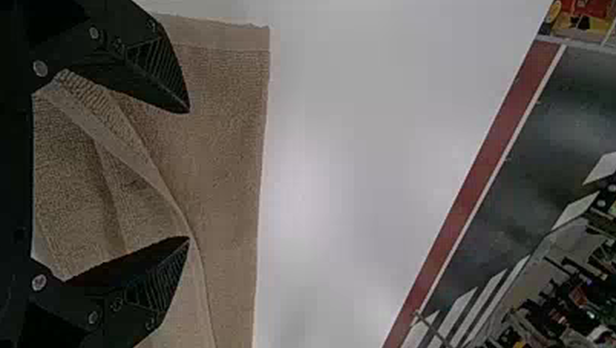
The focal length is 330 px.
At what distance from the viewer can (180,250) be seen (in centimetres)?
19.2

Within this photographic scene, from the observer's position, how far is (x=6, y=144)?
0.093 meters

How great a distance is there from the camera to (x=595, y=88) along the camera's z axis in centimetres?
327.4

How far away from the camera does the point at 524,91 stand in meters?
2.422

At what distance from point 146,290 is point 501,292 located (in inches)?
264.74

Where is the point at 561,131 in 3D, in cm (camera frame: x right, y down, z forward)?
(261.6, -44.3, 336.3)

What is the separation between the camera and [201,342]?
344 mm

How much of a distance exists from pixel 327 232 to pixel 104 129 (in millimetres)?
276

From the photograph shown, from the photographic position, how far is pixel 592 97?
3375 millimetres

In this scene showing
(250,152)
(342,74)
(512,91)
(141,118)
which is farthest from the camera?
(512,91)

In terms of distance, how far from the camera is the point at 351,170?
374mm

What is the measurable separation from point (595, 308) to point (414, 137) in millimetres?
8776

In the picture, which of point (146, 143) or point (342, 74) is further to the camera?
point (342, 74)

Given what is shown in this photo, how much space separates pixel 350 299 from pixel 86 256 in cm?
41.2

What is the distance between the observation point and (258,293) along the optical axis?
391 mm

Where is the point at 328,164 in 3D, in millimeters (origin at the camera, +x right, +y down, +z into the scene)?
(22, -10, 347)

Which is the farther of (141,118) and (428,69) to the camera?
(428,69)

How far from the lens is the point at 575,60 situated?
2.664 metres

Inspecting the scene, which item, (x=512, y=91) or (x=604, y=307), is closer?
(x=512, y=91)

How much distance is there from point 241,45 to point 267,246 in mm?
213

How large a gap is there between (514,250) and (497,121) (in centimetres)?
317.2

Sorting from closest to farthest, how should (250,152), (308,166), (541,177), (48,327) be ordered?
(48,327), (250,152), (308,166), (541,177)

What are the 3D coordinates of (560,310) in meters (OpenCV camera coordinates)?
(5.182, 2.808, 6.689)
